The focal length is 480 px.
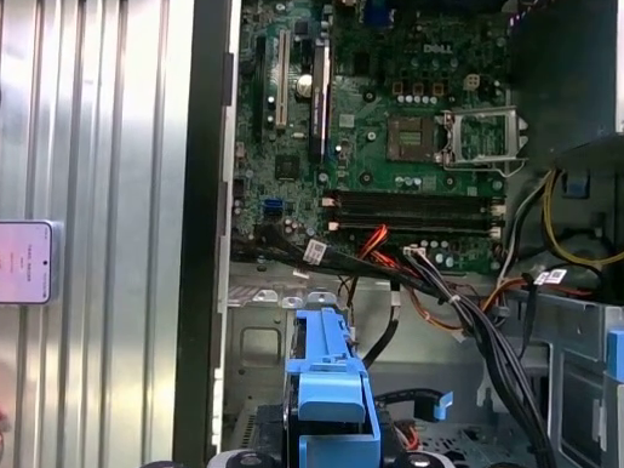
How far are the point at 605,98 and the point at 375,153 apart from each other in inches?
7.09

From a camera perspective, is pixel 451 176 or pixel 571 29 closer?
pixel 571 29

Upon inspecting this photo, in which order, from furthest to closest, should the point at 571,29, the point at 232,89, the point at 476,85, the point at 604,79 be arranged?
the point at 476,85 > the point at 571,29 > the point at 604,79 > the point at 232,89

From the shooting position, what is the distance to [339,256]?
14.04 inches

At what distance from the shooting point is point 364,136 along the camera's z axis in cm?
43.3

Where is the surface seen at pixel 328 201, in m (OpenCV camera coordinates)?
(0.014, -0.027, 0.412)

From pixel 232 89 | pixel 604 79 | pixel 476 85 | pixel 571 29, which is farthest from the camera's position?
pixel 476 85

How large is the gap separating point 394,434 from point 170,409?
359 mm

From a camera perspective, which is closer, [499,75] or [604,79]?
[604,79]

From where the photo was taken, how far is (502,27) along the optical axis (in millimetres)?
440

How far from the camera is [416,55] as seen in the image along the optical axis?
0.44 metres

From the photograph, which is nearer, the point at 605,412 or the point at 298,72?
the point at 605,412

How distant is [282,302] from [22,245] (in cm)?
28.5

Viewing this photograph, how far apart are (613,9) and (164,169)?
0.36 meters

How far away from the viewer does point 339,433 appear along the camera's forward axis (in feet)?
0.40

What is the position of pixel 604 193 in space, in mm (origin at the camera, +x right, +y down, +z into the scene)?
(268, -37, 448)

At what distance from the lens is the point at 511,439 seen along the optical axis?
0.41m

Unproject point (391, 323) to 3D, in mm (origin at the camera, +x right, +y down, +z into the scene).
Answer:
(63, 70, 382)

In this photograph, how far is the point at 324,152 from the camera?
1.212 ft

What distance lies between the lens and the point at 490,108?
0.42 metres

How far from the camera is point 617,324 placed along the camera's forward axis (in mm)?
289

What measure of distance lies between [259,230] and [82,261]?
0.594ft

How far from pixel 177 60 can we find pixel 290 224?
192mm
